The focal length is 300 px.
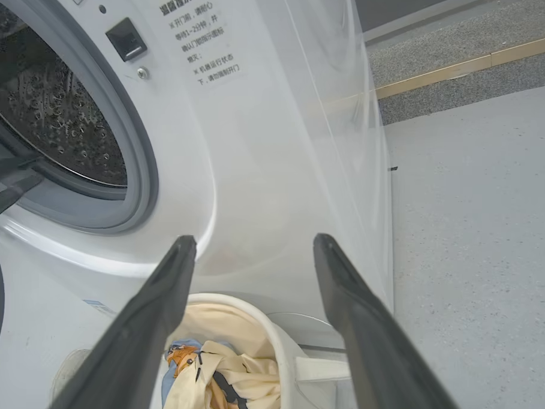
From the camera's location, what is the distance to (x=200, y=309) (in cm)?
38.9

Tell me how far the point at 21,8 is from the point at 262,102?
0.595ft

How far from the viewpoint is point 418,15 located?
0.917 meters

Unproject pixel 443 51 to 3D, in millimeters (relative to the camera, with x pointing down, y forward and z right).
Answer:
(-396, 774, 442)

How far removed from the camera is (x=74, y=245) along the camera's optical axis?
1.503 ft

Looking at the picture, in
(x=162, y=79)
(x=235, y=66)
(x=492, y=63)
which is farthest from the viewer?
(x=492, y=63)

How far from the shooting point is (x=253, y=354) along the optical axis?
15.18 inches

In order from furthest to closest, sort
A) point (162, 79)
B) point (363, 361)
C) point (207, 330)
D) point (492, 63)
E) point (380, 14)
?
point (380, 14) > point (492, 63) > point (207, 330) > point (162, 79) > point (363, 361)

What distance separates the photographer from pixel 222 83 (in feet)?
0.582

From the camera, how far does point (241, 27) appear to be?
153 mm

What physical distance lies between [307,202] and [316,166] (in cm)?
3.7

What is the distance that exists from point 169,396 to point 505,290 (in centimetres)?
47.9

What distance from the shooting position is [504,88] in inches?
29.01

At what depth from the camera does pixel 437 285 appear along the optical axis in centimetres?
48.3

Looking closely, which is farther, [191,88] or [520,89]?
[520,89]

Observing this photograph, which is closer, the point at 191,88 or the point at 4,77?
the point at 191,88

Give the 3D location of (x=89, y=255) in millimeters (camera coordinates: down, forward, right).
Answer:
(84, 463, -300)

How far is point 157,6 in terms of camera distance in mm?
153

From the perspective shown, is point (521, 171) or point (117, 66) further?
point (521, 171)

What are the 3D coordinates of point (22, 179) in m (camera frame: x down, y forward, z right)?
(-0.033, 0.371, -0.338)

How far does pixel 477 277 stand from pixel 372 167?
24.2 cm

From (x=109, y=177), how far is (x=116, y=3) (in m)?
0.321

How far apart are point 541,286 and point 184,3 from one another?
551 millimetres
